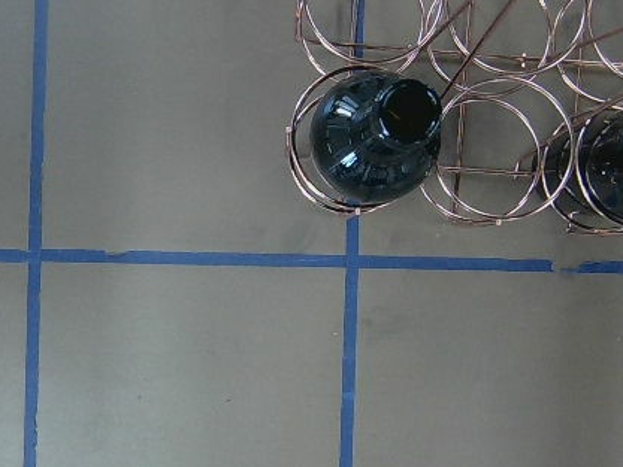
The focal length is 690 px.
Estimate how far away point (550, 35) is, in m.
0.510
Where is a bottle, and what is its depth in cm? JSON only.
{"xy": [375, 126], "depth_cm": 28.2}
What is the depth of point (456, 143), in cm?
53.0
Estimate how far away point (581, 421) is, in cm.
53.4
